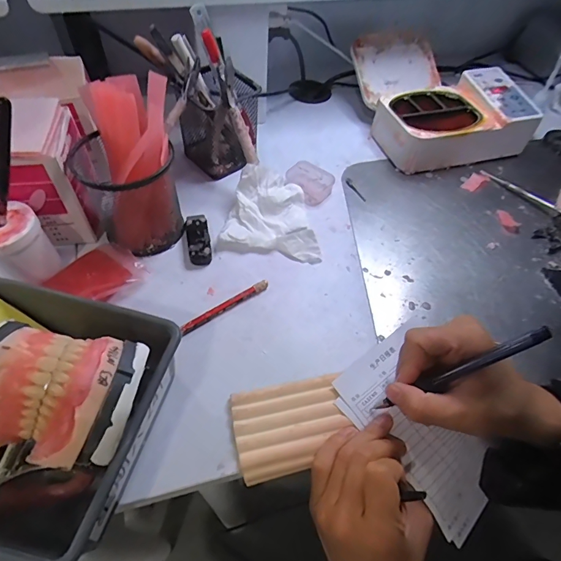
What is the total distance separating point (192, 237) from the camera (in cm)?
40.4

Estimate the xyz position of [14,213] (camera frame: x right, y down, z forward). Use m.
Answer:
(-0.232, -0.058, 0.337)

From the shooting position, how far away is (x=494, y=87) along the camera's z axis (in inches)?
21.12

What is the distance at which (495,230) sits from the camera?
45.4 cm

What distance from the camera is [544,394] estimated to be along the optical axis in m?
0.293

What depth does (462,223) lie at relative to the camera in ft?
1.503

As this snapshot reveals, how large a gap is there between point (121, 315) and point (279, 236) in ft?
0.637

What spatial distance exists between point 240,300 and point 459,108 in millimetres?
406

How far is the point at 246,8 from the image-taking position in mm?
447

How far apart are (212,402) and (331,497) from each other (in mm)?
117

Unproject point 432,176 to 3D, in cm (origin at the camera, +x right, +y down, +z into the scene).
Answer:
(20.1, -13.9, 51.4)

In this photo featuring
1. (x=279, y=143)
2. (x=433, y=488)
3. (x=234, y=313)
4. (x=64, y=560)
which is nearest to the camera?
(x=64, y=560)

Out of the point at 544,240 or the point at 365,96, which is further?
the point at 365,96

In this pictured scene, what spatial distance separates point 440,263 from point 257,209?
210 mm

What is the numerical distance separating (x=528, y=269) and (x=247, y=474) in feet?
1.182

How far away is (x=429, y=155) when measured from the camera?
1.638 ft

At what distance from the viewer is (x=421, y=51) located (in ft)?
1.980

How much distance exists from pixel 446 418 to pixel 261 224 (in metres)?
0.267

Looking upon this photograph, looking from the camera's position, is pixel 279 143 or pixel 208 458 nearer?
pixel 208 458

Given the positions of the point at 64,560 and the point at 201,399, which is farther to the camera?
the point at 201,399

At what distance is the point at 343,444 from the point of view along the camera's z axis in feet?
0.948

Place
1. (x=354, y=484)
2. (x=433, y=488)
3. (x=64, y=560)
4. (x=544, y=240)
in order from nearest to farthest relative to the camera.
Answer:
(x=64, y=560) → (x=354, y=484) → (x=433, y=488) → (x=544, y=240)

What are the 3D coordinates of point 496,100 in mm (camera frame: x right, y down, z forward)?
(291, -243, 522)
